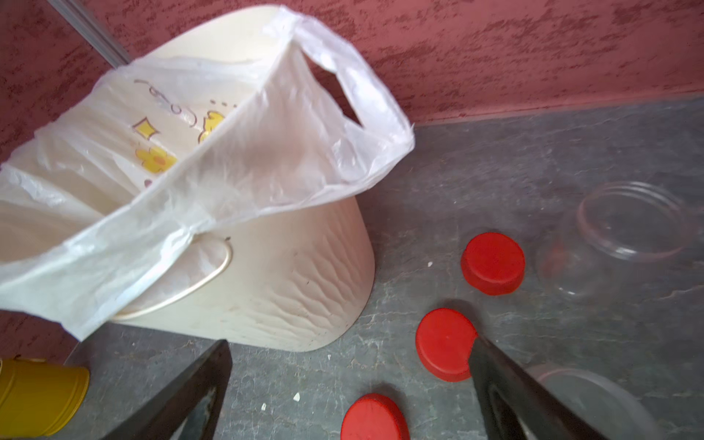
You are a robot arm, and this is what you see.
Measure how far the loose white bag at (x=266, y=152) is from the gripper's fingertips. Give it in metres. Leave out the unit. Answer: 0.094
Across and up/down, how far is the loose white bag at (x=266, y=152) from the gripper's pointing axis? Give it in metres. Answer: left: 0.042, then up: 0.059
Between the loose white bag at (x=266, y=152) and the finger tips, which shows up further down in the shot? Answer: the finger tips
